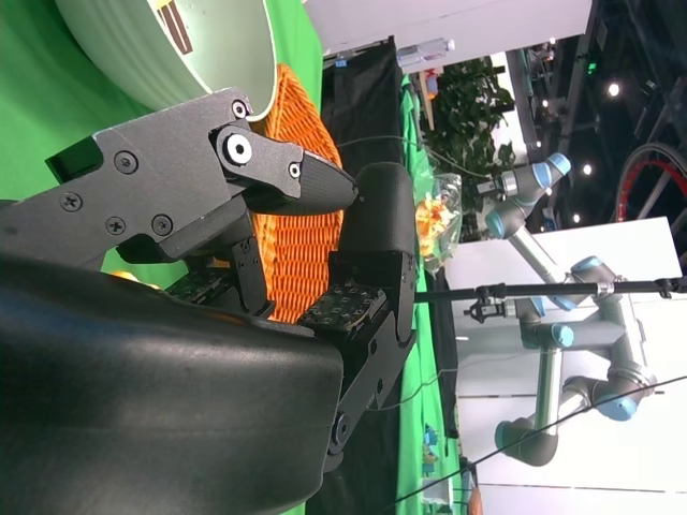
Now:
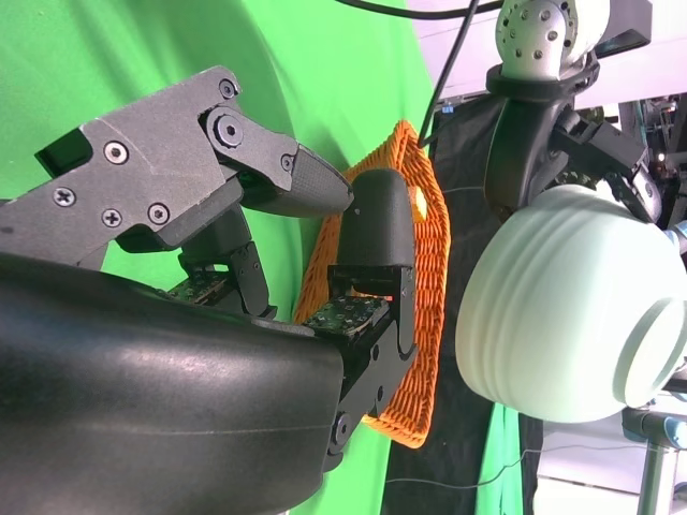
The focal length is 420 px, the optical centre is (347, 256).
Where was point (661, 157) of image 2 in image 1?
[545, 103]
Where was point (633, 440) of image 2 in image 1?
[530, 348]
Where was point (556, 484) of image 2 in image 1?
[473, 400]
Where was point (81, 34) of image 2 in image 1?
out of view
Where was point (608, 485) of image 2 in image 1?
[515, 392]
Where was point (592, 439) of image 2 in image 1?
[499, 355]
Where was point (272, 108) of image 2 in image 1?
hidden
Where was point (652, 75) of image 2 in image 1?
[526, 25]
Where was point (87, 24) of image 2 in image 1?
out of view
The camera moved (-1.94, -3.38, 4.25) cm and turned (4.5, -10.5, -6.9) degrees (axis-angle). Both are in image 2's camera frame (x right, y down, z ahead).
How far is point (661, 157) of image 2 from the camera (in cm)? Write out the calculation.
Same point in image 1: (545, 103)
Lens distortion: small
Corrected for the turn = (545, 103) rotated by (-4.5, 10.5, 6.9) degrees = (660, 156)
Disparity in x = 660 - 661 = -1 px, too small to triangulate
Estimated depth ~ 613.5 cm
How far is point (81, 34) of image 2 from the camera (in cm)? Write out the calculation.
Same point in image 1: out of view, so can't triangulate
Estimated depth ~ 20.8 cm
